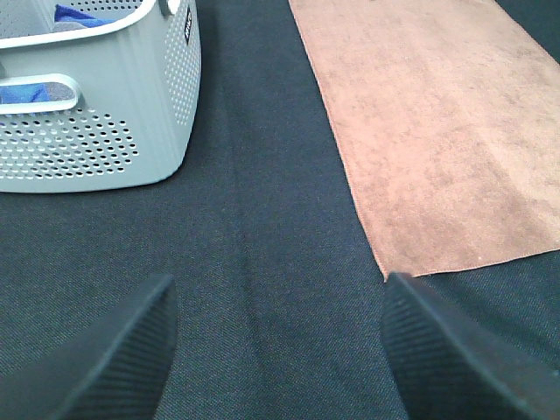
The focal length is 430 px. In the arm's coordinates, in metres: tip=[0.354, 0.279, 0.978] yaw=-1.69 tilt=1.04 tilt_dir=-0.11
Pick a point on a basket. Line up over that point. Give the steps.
Basket: at (97, 115)
Spot straight below the gripper: below the image
Gap right in the image ≈ -0.157 m
Gap up in the image ≈ 0.239 m
Image right, in the arm's axes = (cos(yaw), sin(yaw)) = (cos(-1.69), sin(-1.69)) = (-0.119, -0.993)
Image up, in the arm's axes = (-sin(yaw), cos(yaw)) = (0.993, -0.119)
Move = gap right · image right + gap up · image up = -0.157 · (-0.119, -0.993) + 0.239 · (0.993, -0.119) = (0.256, 0.127) m
Goal = tip + move = (0.354, 0.279) + (0.256, 0.127) = (0.610, 0.406) m
Length of the move = √(0.256² + 0.127²) = 0.286 m
Lined up to begin with (within 0.02 m)? 0.286 ≥ 0.02, so no
